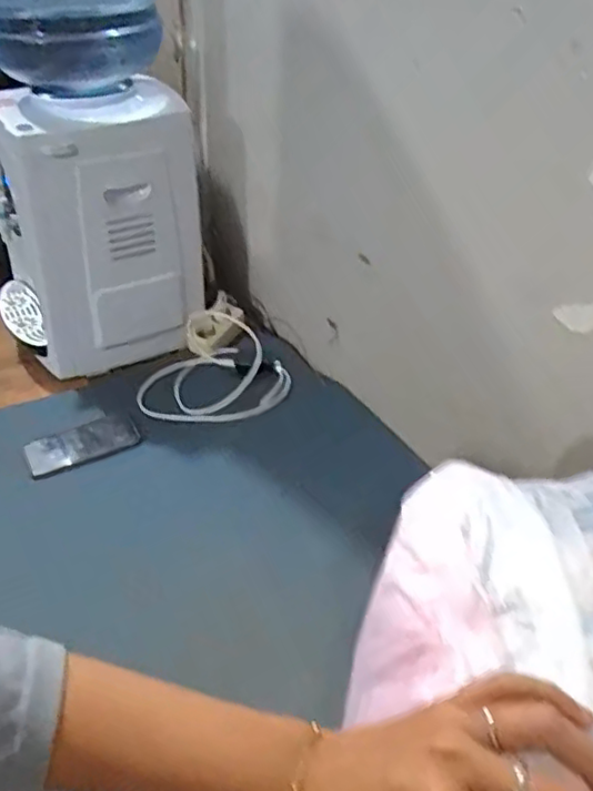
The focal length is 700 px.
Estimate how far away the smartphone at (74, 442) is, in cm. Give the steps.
Edges: (27, 465), (135, 424)
Actual size parallel to the image plane ≈ 17.4 cm
Size in the image = √((135 - 27)² + (465 - 424)²) = 116 px
Depth = focal length · actual size / size in the image = 700 · 17.4 / 116 = 105.0 cm
